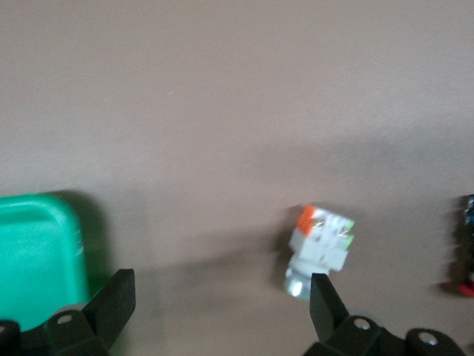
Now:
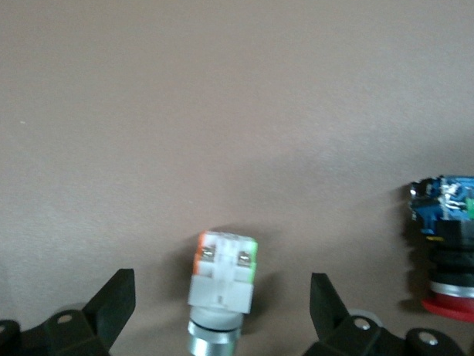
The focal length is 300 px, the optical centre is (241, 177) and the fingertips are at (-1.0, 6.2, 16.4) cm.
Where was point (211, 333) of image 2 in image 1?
[308, 280]
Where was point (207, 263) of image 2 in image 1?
[318, 231]
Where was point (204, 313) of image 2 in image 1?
[308, 265]
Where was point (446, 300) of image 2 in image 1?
out of view
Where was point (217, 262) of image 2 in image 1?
[325, 231]
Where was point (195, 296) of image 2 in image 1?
[305, 252]
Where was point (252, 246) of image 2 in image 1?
[351, 224]
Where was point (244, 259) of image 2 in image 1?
[345, 232]
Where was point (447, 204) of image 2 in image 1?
out of view
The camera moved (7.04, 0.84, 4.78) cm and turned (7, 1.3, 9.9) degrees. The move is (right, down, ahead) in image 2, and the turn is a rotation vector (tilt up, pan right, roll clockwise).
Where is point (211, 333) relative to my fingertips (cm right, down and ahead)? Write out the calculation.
Same point in image 1: (308, 280)
Lens distortion: small
With the camera's turn undone = (308, 280) rotated by (-7, -1.3, -9.9) degrees = (325, 309)
Parallax in x = 325 - 211 = 114 px
Pixels from centre = 325 - 241 = 84 px
Depth = (focal length * move right - pixels from centre * move ahead) / parallax = (300 * 7.04 - 84 * 4.78) / 114 = (2112 - 401.52) / 114 = 1710.48 / 114 = 15.0 cm
Right of the camera = (x - centre x) * depth / focal length = (211 - 241) * 15.0 / 300 = -1.5 cm
Down from the camera = (y - centre y) * depth / focal length = (333 - 177) * 15.0 / 300 = 7.8 cm
From the fingertips = (right, down, depth) - fingertips = (-1.5, 7.8, 15.0) - (-1.0, 6.2, 16.4) = (-0.5, 1.6, -1.4) cm
Would closing now pinch that exact spot? maybe
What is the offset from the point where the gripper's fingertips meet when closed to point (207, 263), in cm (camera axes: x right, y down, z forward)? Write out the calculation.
Same point in image 1: (318, 231)
Lens distortion: small
With the camera's turn undone = (318, 231) rotated by (-7, -1.3, -9.9) degrees = (324, 255)
Parallax in x = 324 - 207 = 117 px
Pixels from centre = 324 - 241 = 83 px
Depth = (focal length * move right - pixels from centre * move ahead) / parallax = (300 * 7.04 - 83 * 4.78) / 117 = (2112 - 396.74) / 117 = 1715.26 / 117 = 14.7 cm
Right of the camera = (x - centre x) * depth / focal length = (207 - 241) * 14.7 / 300 = -1.7 cm
Down from the camera = (y - centre y) * depth / focal length = (263 - 177) * 14.7 / 300 = 4.2 cm
From the fingertips = (right, down, depth) - fingertips = (-1.7, 4.2, 14.7) - (-1.0, 6.2, 16.4) = (-0.7, -2.0, -1.7) cm
Would closing now pinch that exact spot? no
